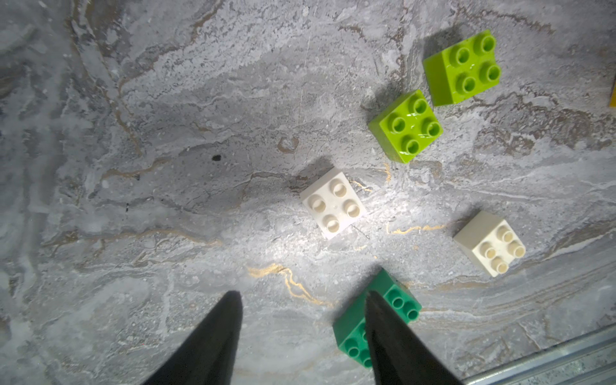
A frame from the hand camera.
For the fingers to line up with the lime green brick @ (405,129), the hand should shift 61 mm to the right.
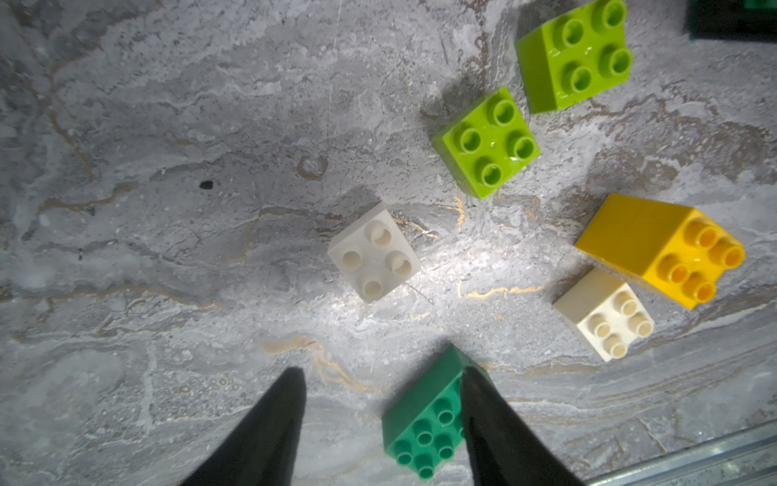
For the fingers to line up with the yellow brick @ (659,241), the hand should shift 115 mm to the right.
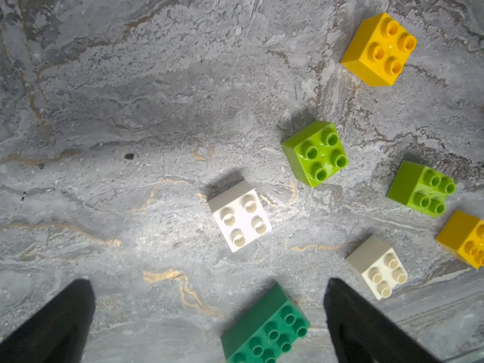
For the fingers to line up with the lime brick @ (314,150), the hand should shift 68 mm to the right.
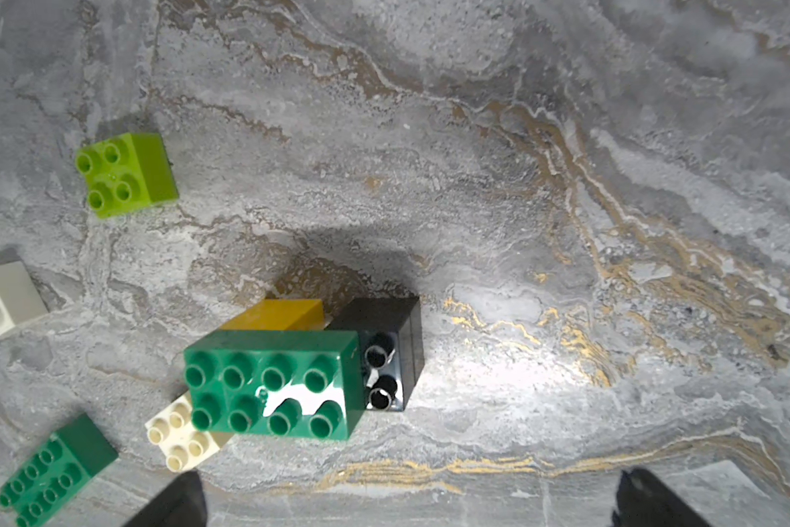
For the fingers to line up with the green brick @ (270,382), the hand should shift 54 mm to the left.
